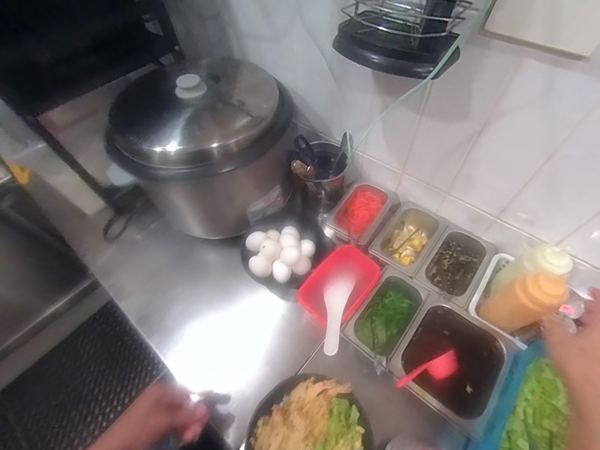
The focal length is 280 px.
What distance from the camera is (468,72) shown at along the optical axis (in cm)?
40.6

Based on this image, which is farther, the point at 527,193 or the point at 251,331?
the point at 251,331

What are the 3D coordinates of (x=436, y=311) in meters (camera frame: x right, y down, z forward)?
(0.249, 0.157, 0.509)

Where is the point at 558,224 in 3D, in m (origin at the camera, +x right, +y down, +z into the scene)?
(0.431, -0.001, 0.464)

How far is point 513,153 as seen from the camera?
1.454 ft

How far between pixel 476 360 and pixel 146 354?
4.654 feet

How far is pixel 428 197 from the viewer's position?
2.002 ft

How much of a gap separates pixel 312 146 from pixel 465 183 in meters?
0.338

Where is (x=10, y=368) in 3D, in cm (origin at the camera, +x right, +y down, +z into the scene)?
(-143.7, 71.3, 141.9)

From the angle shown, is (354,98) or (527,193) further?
(354,98)

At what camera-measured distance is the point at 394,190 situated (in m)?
0.658

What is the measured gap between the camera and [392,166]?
2.032 feet

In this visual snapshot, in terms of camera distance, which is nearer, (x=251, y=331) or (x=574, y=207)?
(x=574, y=207)

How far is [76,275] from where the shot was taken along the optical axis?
4.991 ft

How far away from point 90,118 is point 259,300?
594 mm

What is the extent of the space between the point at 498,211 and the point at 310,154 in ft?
1.332

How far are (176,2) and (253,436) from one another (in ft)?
2.829

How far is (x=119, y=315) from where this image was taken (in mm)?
1503

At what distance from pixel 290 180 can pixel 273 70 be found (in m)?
0.270

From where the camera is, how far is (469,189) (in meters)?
0.533

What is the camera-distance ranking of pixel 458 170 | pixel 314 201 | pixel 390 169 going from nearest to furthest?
1. pixel 458 170
2. pixel 390 169
3. pixel 314 201

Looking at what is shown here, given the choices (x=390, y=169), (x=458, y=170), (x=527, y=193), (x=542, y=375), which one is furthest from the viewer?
(x=390, y=169)

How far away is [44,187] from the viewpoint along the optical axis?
0.744 m
